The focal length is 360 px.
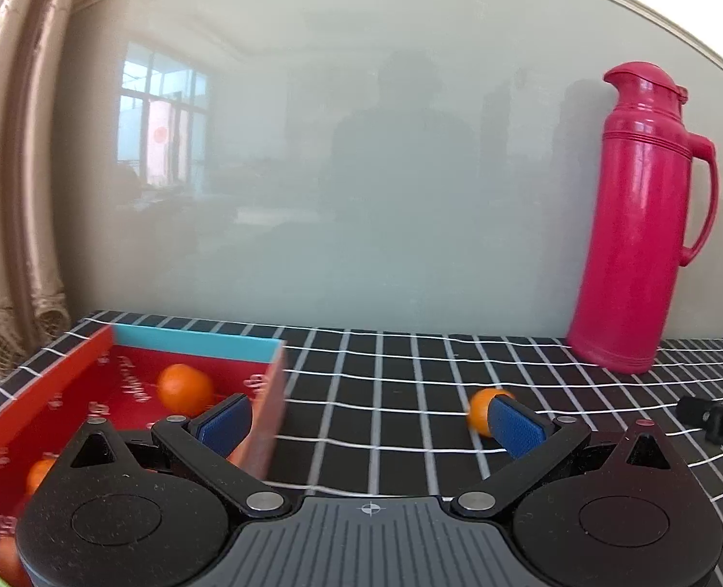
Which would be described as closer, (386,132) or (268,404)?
(268,404)

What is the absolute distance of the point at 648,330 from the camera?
0.335 m

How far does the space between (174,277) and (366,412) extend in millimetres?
352

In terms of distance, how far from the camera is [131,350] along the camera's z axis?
27.5 cm

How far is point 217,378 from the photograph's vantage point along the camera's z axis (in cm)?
27.8

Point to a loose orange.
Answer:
[480, 409]

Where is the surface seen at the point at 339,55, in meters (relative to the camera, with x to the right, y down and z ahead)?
(-0.029, -0.295, 0.377)

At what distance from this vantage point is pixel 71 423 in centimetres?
19.9

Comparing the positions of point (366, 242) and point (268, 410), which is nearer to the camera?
point (268, 410)

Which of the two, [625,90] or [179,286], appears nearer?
[625,90]

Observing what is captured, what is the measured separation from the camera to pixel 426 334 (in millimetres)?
430

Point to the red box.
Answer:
[48,387]

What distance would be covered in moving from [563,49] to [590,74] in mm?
51

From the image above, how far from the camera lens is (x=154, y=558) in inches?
1.50

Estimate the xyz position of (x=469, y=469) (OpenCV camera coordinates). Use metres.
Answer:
(0.076, 0.124, 0.224)

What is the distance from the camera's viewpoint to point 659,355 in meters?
0.387

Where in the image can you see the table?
[395, 387]

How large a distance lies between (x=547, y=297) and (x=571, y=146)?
0.212 meters

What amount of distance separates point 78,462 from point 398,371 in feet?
1.017

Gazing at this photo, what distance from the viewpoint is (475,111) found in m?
0.389
